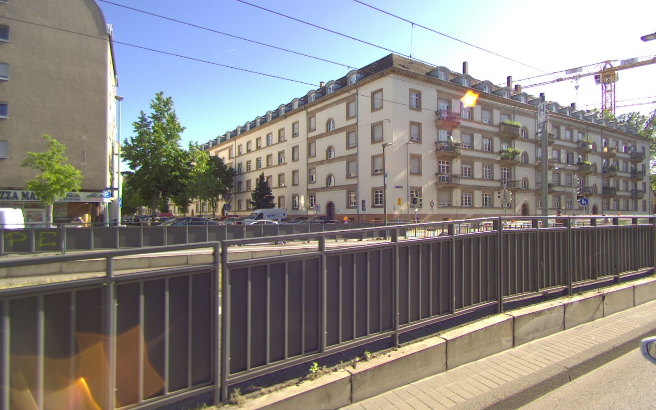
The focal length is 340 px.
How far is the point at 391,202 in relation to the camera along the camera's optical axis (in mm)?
32409

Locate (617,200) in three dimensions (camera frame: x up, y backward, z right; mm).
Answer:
(1242, -57671, 49168)

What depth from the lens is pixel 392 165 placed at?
3251 cm

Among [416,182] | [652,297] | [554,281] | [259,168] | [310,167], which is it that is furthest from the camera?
[259,168]

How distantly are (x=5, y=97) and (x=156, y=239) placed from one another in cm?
2323

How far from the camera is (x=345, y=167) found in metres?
37.4

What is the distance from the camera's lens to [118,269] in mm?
9119

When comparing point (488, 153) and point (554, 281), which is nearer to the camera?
point (554, 281)

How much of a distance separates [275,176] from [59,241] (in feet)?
130

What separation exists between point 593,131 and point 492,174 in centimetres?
2695

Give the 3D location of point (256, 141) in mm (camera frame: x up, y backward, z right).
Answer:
(10261, -54893, -12084)

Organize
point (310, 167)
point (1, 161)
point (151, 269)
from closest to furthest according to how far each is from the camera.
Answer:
point (151, 269)
point (1, 161)
point (310, 167)

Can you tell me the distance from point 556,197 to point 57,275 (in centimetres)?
5527

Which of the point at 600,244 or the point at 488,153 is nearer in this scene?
the point at 600,244

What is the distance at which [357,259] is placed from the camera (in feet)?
32.2

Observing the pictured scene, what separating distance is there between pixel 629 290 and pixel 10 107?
35.0m

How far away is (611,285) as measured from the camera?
4.62 m

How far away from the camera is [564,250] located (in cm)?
429

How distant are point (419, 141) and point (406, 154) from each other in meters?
2.39

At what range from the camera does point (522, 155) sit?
4394 centimetres

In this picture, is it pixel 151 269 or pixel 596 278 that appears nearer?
pixel 596 278

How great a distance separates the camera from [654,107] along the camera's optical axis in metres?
7.00

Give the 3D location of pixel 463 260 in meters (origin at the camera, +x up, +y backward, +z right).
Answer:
(-0.50, -3.29, 1.30)
